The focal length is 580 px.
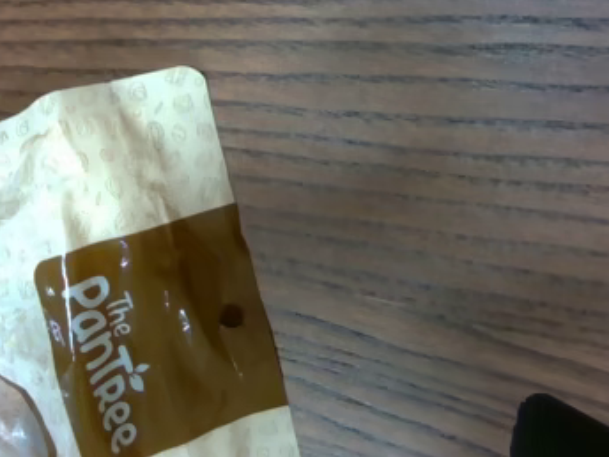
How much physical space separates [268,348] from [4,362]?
3.19 inches

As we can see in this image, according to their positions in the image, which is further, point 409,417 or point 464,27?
point 409,417

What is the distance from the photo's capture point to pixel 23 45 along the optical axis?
177mm

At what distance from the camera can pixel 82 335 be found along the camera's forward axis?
159 mm

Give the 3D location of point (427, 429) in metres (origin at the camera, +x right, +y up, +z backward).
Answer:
(0.037, -0.062, -0.184)

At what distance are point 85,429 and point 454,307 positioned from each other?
113 millimetres

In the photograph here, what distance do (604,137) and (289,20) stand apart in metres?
0.090

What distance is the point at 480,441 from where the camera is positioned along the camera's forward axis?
182 mm

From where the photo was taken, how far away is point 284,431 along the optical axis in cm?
19.2

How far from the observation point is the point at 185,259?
0.171 meters

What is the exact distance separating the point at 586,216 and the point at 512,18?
0.056m

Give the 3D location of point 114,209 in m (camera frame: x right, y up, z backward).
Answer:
(-0.055, 0.005, -0.160)

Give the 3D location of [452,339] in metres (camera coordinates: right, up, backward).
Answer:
(0.043, -0.033, -0.176)

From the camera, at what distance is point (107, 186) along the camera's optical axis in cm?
15.9

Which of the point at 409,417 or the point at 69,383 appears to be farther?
the point at 409,417

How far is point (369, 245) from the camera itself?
174 millimetres

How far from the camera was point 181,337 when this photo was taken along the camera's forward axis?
0.171 m

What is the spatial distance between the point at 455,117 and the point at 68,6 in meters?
0.123

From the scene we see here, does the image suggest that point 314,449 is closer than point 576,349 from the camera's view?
No

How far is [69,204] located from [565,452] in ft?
0.429

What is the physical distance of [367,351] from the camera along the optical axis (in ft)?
0.595
